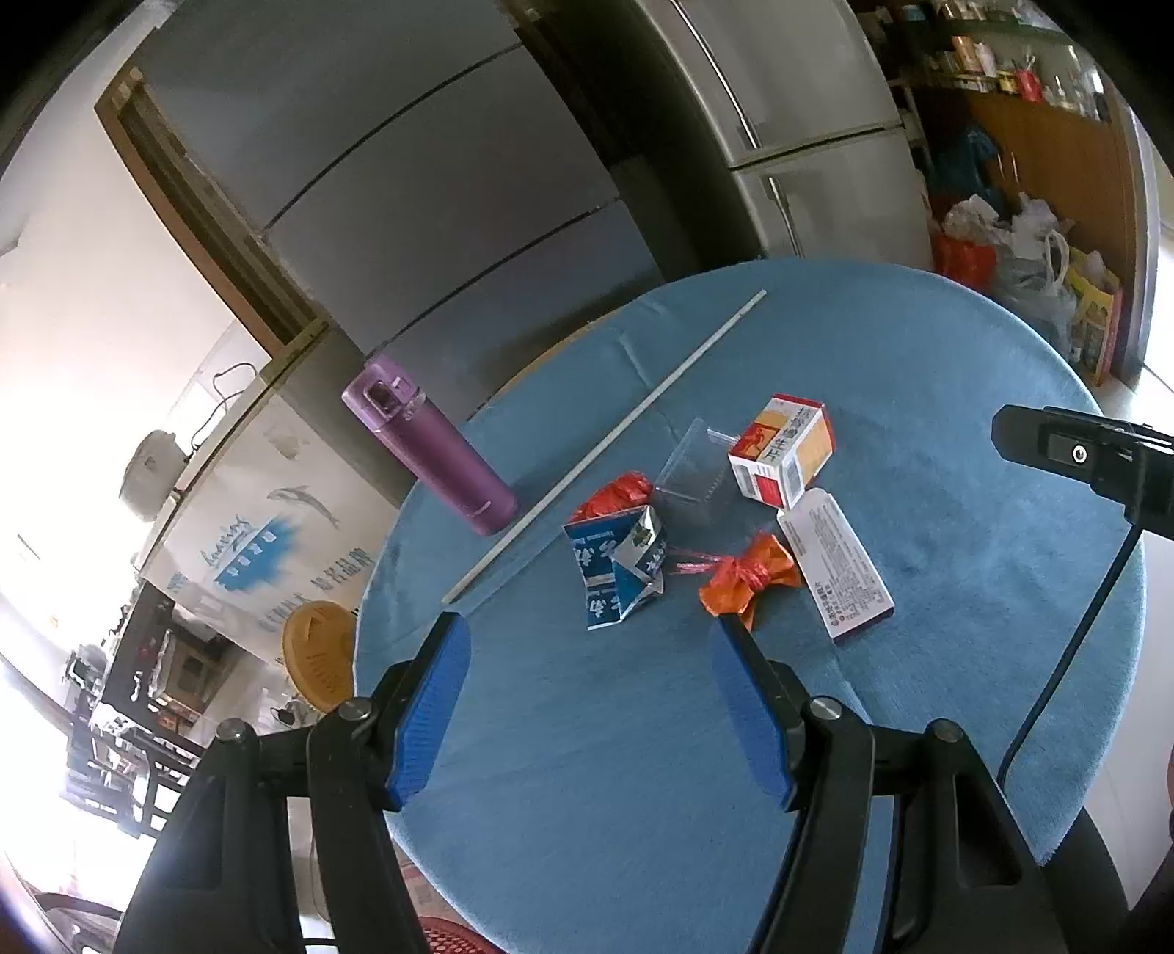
From the image, the width of the purple flask is estimated at 0.06 m.
The physical width of the blue carton comes out to 0.07 m.
Between the long thin stick located at x=515, y=531 and the purple flask, the one that comes first in depth is the purple flask.
In camera coordinates, the blue carton has a depth of 0.34 m.
The actual distance between the purple flask located at x=385, y=398 and the long thin stick located at x=515, y=531 is close to 0.19 m.
